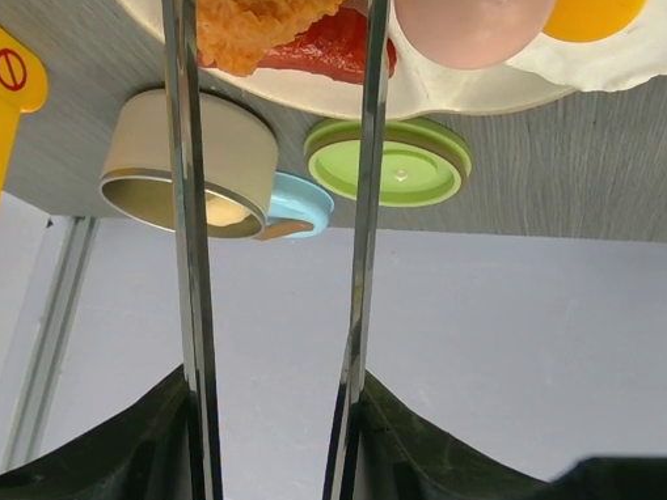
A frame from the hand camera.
**Question:** In pixel coordinates, is x of the pink egg at (475,7) minus x of the red sausage at (321,56) negative or positive? Answer in JSON.
**Answer:** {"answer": "positive"}

**Question:** If horizontal pixel positions are counted from the image's left edge, is the pink egg at (475,7)'s value smaller or larger than the gripper's? Answer in JSON.
**Answer:** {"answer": "larger"}

**Question:** If the camera had to dodge the fried egg at (632,15), which way should it dodge, left or right? Answer in JSON.
**Answer:** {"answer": "left"}

**Question:** Rotate the picture so its right edge becomes the top. Is the fried egg at (632,15) now above or below the brown nugget at (264,15)? Answer in JSON.
**Answer:** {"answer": "above"}

